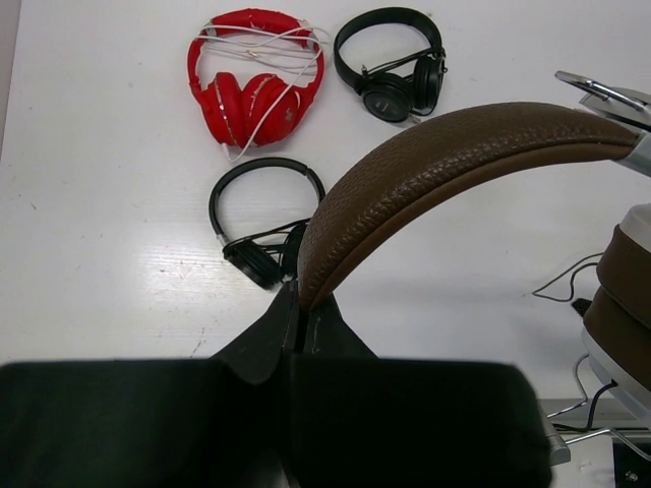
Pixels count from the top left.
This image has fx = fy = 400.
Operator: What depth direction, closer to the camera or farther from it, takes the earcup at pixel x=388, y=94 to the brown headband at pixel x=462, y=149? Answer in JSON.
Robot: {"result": "closer"}
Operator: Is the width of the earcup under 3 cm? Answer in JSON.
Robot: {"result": false}
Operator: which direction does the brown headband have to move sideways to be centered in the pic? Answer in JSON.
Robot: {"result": "left"}
